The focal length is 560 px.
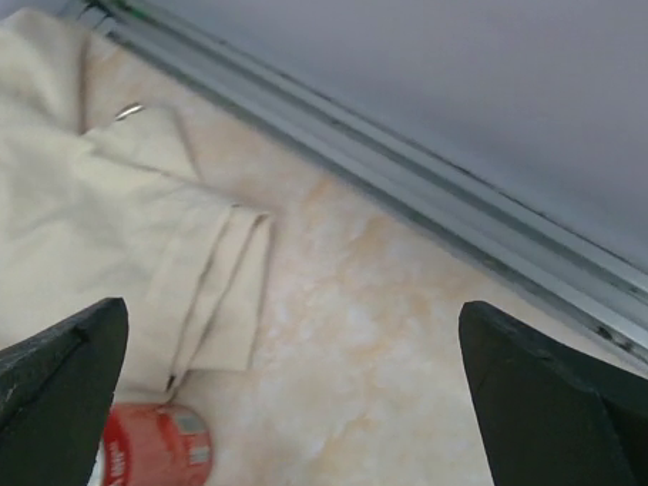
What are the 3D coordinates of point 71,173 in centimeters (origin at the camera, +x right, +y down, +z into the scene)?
(-19.9, -5.5, 43.4)

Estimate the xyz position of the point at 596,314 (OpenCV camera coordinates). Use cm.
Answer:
(16.6, 4.3, 34.3)

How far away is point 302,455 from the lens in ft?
1.17

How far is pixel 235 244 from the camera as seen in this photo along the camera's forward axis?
37.1 centimetres

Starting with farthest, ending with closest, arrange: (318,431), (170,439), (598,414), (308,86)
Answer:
(308,86)
(318,431)
(170,439)
(598,414)

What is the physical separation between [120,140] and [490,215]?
0.29 metres

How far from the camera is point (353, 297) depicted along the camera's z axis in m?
0.38

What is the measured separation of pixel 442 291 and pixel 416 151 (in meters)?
0.11

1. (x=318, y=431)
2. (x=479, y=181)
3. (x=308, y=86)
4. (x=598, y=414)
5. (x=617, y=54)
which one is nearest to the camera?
(x=598, y=414)

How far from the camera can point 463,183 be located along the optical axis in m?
0.40

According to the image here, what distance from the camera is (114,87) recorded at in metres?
0.49

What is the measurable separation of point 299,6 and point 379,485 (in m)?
0.30

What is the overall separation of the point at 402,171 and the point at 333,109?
80 millimetres

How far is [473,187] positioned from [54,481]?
344 mm

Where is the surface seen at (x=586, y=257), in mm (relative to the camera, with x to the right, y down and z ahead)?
(170, 9, 365)

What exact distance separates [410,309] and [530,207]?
11.3cm

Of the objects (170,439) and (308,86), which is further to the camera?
(308,86)

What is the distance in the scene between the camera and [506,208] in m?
0.39

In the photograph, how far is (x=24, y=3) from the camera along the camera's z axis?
0.53m

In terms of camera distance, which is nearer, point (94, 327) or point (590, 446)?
point (590, 446)

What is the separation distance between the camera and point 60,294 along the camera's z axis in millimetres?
389

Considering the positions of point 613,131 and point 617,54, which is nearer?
point 617,54

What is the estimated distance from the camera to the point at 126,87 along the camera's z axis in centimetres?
48.5
